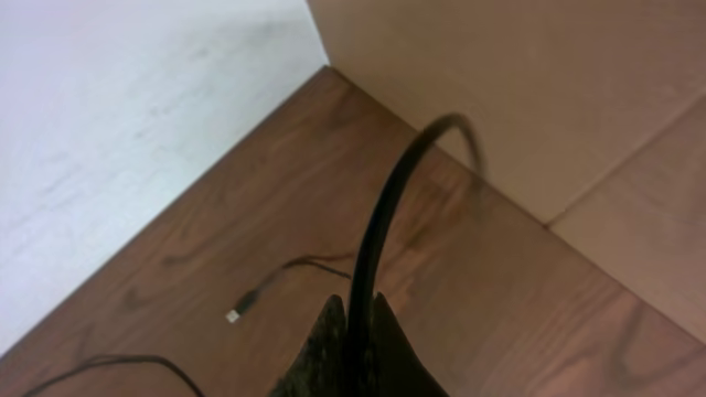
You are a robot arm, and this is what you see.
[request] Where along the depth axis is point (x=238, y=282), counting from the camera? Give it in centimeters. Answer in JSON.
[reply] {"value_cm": 49.3}
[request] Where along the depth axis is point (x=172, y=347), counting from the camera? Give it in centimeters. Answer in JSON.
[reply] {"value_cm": 47.5}
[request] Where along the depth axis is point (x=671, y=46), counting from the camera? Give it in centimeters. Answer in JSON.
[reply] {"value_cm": 18.7}
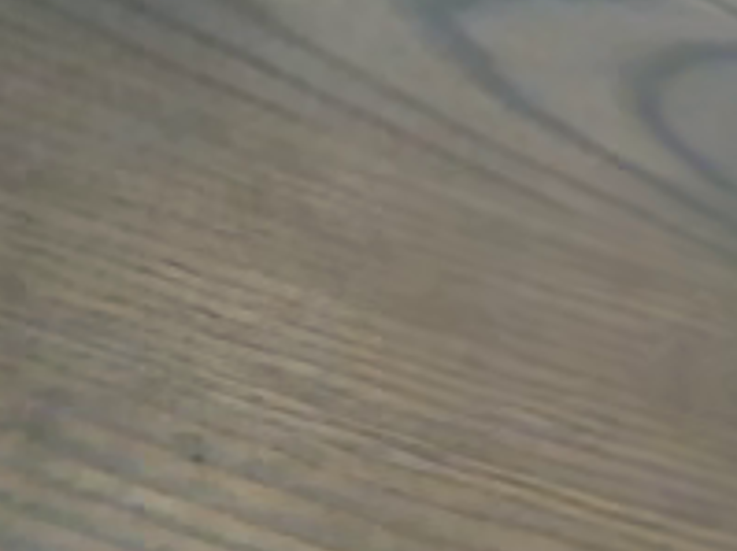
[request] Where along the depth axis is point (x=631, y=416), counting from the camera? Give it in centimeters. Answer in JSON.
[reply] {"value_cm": 45.2}
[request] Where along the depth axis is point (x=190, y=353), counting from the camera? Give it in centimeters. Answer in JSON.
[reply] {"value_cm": 37.3}
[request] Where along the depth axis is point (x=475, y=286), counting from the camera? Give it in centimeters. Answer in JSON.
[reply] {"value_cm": 43.0}
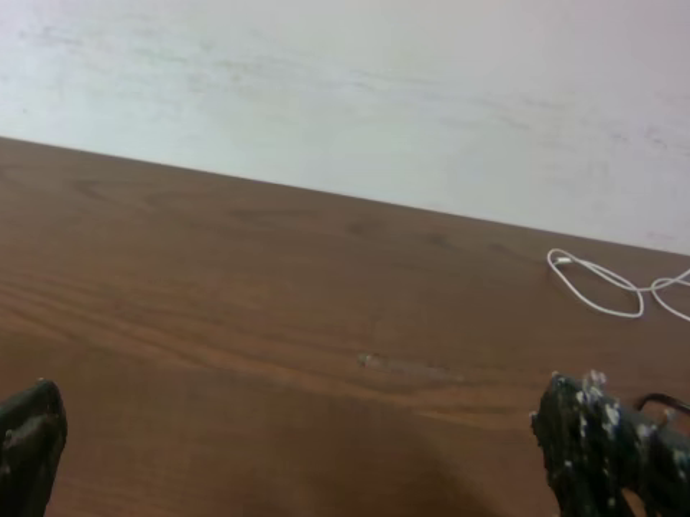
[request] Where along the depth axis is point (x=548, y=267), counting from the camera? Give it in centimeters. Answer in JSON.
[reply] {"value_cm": 54.4}
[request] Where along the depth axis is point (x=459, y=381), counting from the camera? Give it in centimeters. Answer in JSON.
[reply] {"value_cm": 36.0}
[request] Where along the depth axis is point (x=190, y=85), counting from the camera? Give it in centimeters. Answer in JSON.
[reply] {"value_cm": 56.5}
